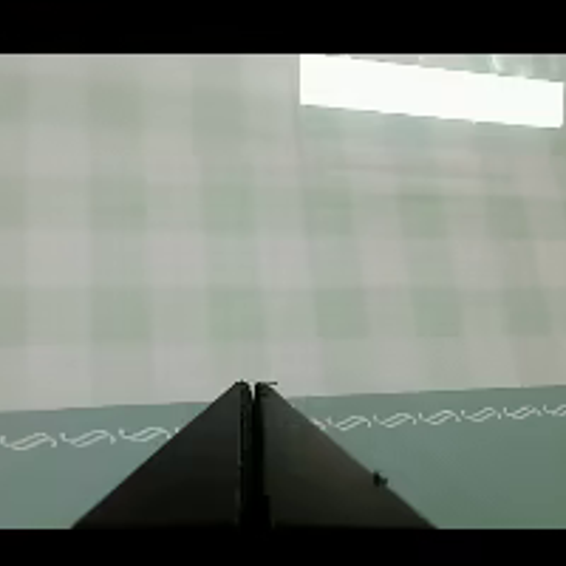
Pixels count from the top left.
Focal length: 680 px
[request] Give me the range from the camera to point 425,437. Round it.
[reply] Its depth is about 19 inches.
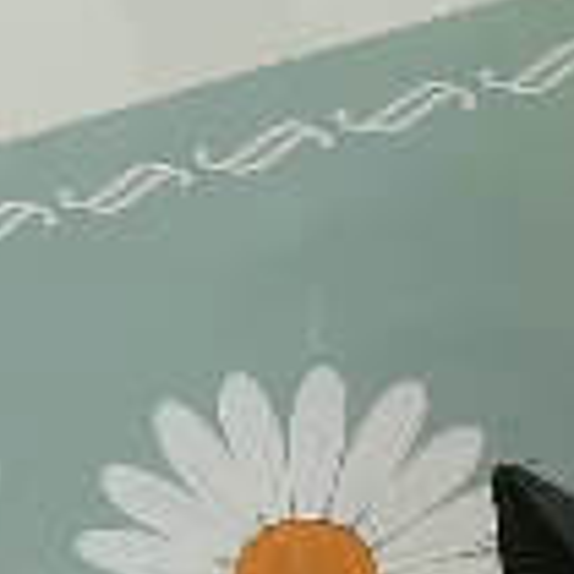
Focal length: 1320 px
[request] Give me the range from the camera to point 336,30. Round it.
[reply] Its depth is about 12 inches.
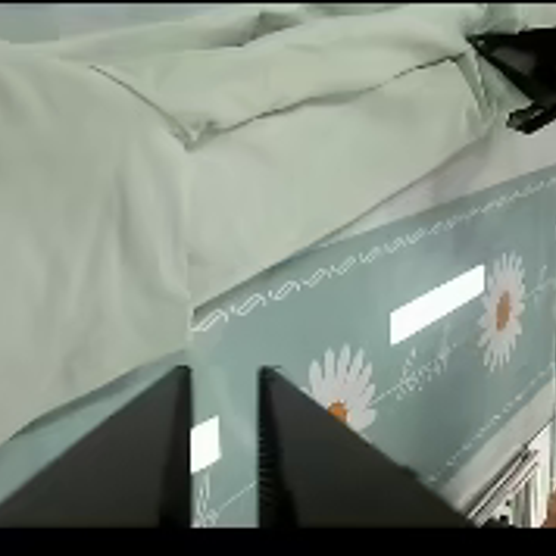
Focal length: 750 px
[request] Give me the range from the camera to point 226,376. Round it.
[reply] Its depth is about 17 inches.
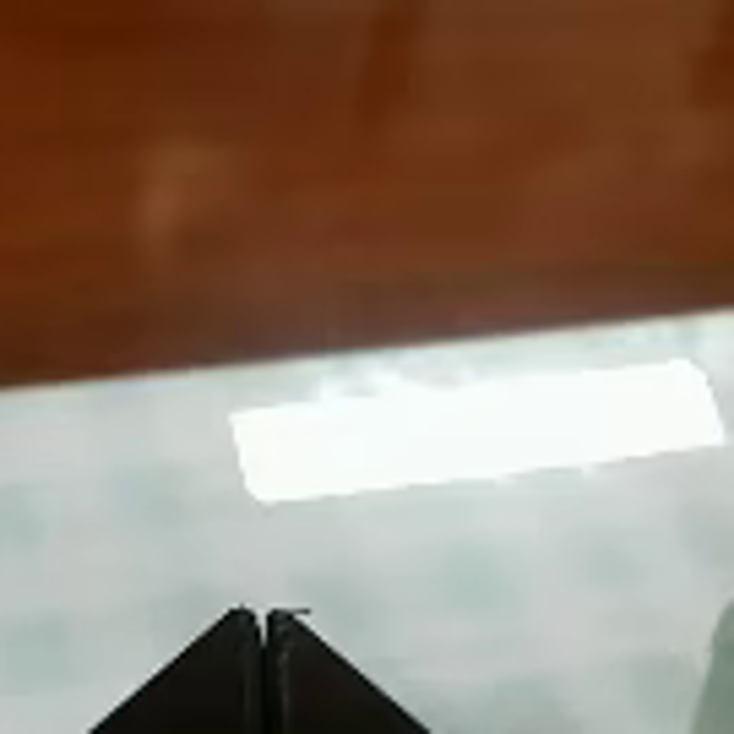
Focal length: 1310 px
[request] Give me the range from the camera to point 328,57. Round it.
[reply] Its depth is about 38 inches.
